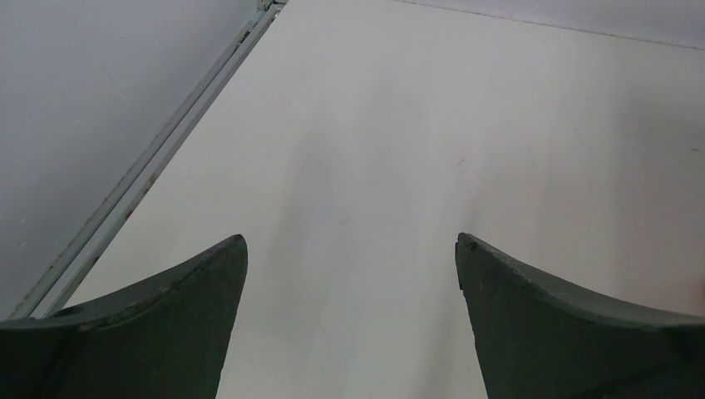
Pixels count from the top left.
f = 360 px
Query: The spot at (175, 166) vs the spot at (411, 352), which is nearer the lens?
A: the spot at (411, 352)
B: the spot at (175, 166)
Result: A
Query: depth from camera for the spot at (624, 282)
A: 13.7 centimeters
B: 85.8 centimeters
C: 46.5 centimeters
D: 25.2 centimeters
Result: D
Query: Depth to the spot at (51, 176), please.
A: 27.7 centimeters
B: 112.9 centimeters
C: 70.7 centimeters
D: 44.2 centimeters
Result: A
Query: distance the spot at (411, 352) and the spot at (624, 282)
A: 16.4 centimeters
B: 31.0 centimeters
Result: A
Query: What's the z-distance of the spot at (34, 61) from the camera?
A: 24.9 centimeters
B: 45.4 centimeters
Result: A
